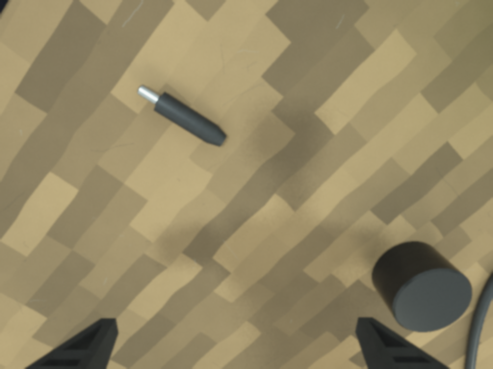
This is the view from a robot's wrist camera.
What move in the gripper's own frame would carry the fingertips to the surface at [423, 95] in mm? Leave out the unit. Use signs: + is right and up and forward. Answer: (99, 45, 107)
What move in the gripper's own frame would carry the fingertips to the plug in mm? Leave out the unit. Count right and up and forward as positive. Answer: (-26, 37, 93)
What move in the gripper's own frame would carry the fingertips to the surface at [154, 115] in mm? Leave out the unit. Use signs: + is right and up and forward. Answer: (-43, 36, 103)
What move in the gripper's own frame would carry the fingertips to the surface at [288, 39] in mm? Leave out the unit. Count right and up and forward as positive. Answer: (25, 72, 106)
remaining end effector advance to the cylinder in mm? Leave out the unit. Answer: 74
